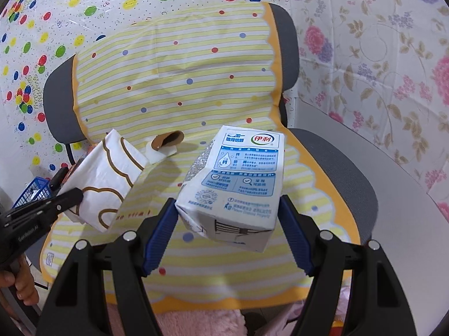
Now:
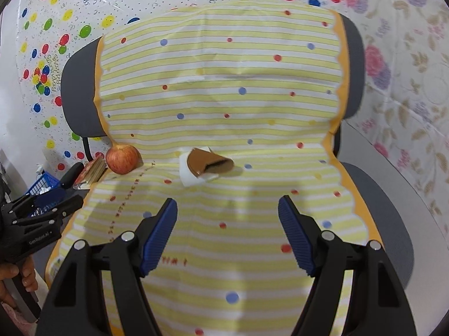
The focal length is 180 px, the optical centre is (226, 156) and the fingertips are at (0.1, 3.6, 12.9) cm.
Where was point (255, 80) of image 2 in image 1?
[199, 71]
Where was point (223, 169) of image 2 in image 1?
[178, 143]
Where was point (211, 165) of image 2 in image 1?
[167, 140]
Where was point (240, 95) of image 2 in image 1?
[188, 85]
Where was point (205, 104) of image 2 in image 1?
[162, 97]
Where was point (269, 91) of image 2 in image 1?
[211, 77]
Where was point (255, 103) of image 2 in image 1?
[201, 89]
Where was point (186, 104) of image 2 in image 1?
[147, 99]
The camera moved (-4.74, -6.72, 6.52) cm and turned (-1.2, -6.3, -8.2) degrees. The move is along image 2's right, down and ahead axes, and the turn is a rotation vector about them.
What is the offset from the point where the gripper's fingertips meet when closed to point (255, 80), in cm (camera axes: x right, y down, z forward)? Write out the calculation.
In image 1: (199, 71)
Lens distortion: too large to triangulate
Estimated depth: about 31.7 cm
Right of the camera: about 5.6 cm
Down from the camera: about -14.6 cm
From the fingertips = (right, down, depth) - fingertips = (5.6, -14.6, 31.7) - (0.1, 3.6, 12.9) = (5.5, -18.2, 18.8) cm
Between the fingers? no
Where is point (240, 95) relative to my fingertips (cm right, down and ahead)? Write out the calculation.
In image 1: (188, 85)
Lens distortion: too large to triangulate
Estimated depth: about 33.4 cm
Right of the camera: about 2.8 cm
Down from the camera: about -11.9 cm
From the fingertips = (right, down, depth) - fingertips = (2.8, -11.9, 33.4) - (0.1, 3.6, 12.9) = (2.7, -15.5, 20.5) cm
Between the fingers? no
